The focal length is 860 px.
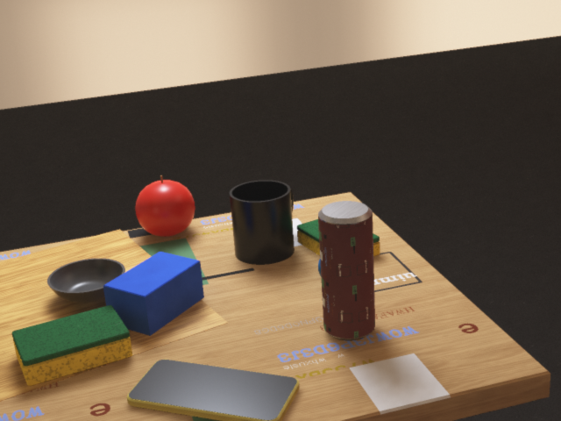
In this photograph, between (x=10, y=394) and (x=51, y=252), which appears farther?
(x=51, y=252)

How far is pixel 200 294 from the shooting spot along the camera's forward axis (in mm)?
961

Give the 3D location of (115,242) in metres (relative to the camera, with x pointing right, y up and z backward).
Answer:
(-0.218, -0.042, -1.130)

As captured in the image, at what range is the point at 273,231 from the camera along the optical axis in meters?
1.03

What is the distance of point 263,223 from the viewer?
102.0 cm

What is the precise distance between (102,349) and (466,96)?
4223 millimetres

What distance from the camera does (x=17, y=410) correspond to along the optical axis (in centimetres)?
78.9

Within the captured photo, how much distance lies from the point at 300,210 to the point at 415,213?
2172mm

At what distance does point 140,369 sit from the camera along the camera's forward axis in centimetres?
83.9

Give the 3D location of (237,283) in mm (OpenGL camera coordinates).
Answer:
(-50, -85, -997)

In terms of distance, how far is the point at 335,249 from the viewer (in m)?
0.82

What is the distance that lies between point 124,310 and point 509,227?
8.009 feet

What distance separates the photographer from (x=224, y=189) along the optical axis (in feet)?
12.08

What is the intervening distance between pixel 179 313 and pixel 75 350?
0.14 meters

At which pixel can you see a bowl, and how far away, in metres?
(84, 279), 1.016 metres

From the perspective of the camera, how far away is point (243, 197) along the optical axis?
1075 mm

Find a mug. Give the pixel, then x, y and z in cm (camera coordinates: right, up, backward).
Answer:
(262, 222), at (-2.1, -1.4, -101.9)

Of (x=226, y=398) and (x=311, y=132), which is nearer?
(x=226, y=398)

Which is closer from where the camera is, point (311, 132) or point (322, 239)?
point (322, 239)
